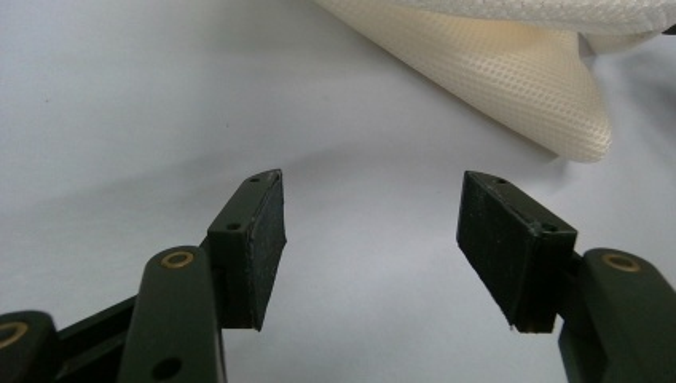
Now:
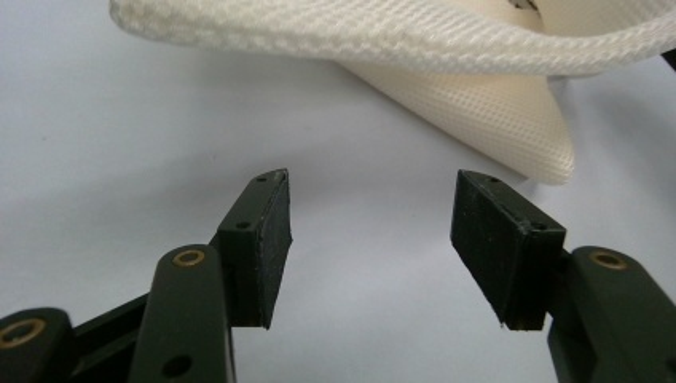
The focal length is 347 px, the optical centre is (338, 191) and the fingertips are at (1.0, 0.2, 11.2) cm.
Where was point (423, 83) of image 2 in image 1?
[447, 51]
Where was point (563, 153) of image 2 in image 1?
[599, 127]
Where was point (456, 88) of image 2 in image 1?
[483, 56]
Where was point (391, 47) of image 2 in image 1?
out of view
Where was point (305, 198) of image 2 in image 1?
[314, 179]
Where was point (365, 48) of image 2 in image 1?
out of view
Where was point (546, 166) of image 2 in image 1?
[580, 141]
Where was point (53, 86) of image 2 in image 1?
[56, 48]
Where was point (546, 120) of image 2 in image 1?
[581, 91]
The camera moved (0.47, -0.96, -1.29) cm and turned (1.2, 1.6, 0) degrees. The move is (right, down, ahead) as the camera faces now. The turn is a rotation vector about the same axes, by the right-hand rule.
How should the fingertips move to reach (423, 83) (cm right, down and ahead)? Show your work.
Same point in image 1: (447, 51)
Lens distortion: small
With the camera's turn undone = (447, 51) rotated by (-1.2, -1.6, 0) degrees = (436, 60)
Disparity in y = 60 - 83 = -23 px
Pixels from centre = 60 - 191 = -131 px
Depth = (focal length * move down - pixels from centre * move ahead) / disparity = (347 * (-0.96) - (-131) * (-1.29)) / (-23) = (-333.12 - 168.99) / (-23) = -502.11 / (-23) = 21.8 cm
Right of the camera = (x - centre x) * depth / focal length = (423 - 338) * 21.8 / 347 = 5.3 cm
Down from the camera = (y - centre y) * depth / focal length = (83 - 191) * 21.8 / 347 = -6.8 cm
Offset = (right, down, depth) - fingertips = (5.3, -6.8, 21.8) - (1.0, 0.2, 11.2) = (4.3, -7.0, 10.6) cm
Between the fingers? no
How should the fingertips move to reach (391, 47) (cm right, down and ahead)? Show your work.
Same point in image 1: out of view, so can't triangulate
Depth: about 14.4 cm
Right of the camera = (x - centre x) * depth / focal length = (391 - 338) * 14.4 / 347 = 2.2 cm
Down from the camera = (y - centre y) * depth / focal length = (47 - 191) * 14.4 / 347 = -6.0 cm
Offset = (right, down, depth) - fingertips = (2.2, -6.0, 14.4) - (1.0, 0.2, 11.2) = (1.2, -6.2, 3.2) cm
Between the fingers? no
